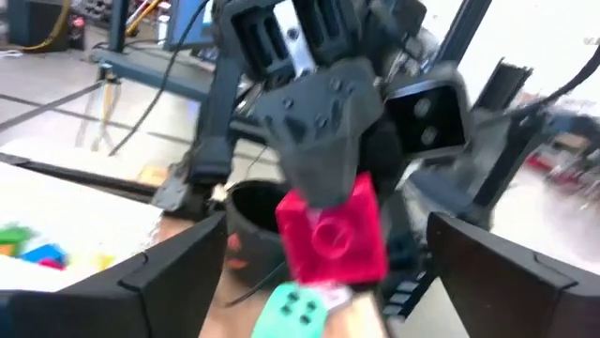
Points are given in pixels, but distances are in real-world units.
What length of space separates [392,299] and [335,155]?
2.524 ft

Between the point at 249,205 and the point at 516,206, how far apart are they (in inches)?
160.75

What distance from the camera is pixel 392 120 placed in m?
0.183

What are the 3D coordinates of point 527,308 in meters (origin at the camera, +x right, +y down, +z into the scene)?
(0.049, 0.030, 0.066)

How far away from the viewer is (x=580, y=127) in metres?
0.543

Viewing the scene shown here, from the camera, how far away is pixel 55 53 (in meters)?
3.664

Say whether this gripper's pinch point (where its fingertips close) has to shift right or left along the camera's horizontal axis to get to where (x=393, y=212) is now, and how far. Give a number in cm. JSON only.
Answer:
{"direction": "right", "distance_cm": 4.2}

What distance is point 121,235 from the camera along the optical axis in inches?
17.40

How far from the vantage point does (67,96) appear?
2799 mm

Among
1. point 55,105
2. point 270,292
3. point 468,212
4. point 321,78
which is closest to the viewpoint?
point 321,78

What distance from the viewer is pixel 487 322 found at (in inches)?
3.07

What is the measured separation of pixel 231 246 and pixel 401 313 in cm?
55.0

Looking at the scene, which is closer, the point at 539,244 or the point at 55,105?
the point at 55,105

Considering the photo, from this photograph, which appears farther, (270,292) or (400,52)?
(270,292)

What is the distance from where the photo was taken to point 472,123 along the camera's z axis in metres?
0.171

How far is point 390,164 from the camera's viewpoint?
0.183m

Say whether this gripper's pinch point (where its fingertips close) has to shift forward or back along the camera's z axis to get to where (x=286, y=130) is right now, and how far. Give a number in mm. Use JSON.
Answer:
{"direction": "forward", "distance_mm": 30}

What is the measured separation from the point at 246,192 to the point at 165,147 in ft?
7.206

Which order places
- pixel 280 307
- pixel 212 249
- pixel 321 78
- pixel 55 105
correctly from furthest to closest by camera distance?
pixel 55 105
pixel 280 307
pixel 321 78
pixel 212 249

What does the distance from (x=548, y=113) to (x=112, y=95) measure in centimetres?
127.6

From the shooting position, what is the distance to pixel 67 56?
3698 mm

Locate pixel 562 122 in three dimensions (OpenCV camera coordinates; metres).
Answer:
(0.484, -0.092, 0.560)

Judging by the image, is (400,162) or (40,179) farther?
(40,179)

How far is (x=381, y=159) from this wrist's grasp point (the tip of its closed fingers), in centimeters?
8.7

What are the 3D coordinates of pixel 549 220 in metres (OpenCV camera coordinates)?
(2.936, 0.575, 3.566)

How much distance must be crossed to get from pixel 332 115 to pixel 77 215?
453mm

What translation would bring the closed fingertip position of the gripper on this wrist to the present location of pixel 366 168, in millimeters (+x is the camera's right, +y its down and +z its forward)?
(29, -21, 76)
